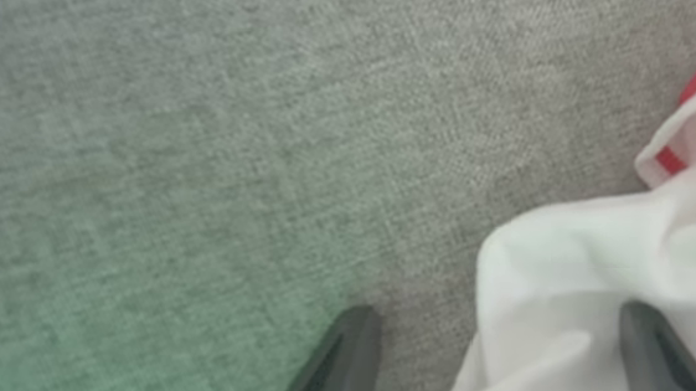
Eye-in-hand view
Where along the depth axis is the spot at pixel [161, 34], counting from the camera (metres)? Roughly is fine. 0.11 metres.
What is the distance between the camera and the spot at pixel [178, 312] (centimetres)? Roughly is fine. 11 centimetres.
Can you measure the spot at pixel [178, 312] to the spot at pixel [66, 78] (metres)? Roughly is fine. 0.04 metres.
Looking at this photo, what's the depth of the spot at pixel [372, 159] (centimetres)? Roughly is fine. 11 centimetres.
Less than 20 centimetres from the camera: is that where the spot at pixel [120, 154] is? Yes.
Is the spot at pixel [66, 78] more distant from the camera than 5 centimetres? Yes.
